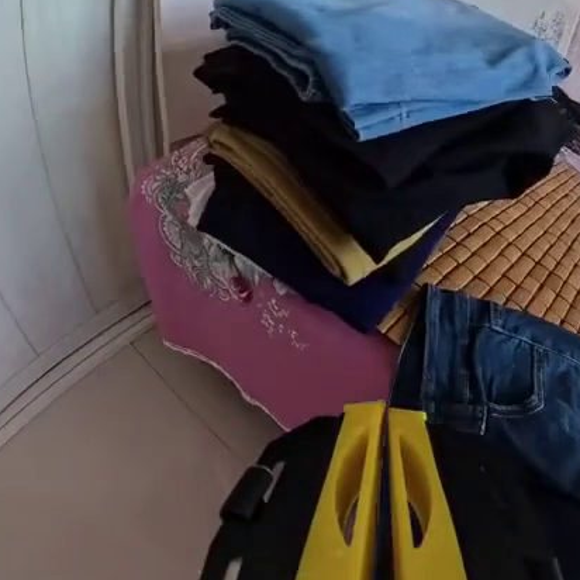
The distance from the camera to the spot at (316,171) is 35 cm.
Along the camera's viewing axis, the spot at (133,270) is 110 cm out.
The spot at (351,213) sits 34 cm from the camera.
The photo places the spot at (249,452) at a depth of 93 cm.
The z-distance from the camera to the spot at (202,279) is 68 cm.
